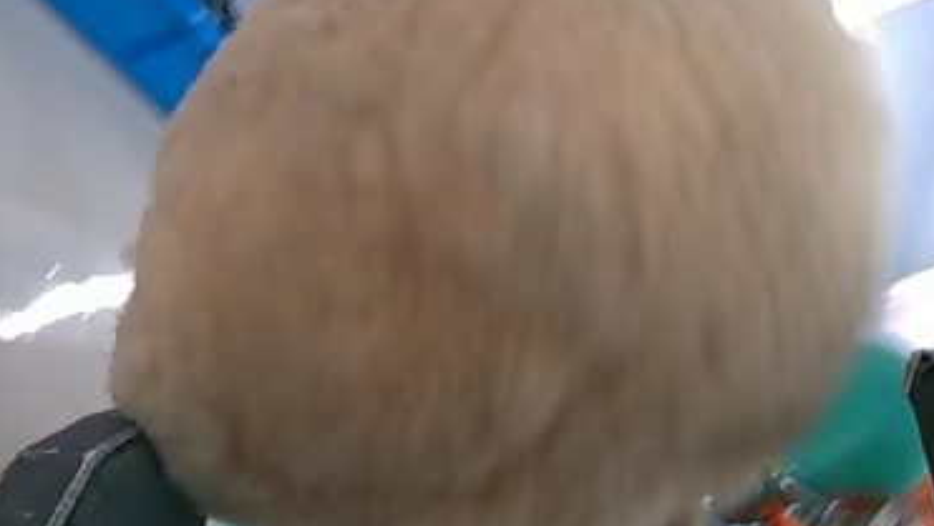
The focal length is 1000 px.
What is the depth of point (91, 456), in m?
0.076
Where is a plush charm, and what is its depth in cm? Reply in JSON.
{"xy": [514, 232], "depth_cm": 7.6}
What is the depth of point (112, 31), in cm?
50.1
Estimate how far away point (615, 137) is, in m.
0.076
